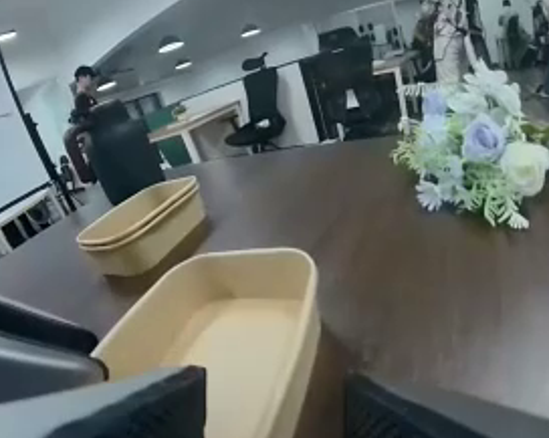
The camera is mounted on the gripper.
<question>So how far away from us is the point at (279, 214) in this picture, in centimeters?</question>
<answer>It's about 35.8 centimeters away.</answer>
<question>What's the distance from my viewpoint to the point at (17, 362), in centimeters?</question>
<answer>The camera is 9.1 centimeters from the point at (17, 362).</answer>
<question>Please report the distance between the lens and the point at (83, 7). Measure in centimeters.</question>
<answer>That's 347.3 centimeters.</answer>
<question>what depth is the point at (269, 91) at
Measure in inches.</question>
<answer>It's 114.0 inches away.</answer>
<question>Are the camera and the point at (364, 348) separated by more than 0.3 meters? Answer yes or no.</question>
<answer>No.</answer>
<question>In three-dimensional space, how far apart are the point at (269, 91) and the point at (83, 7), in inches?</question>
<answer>That's roughly 130.6 inches.</answer>
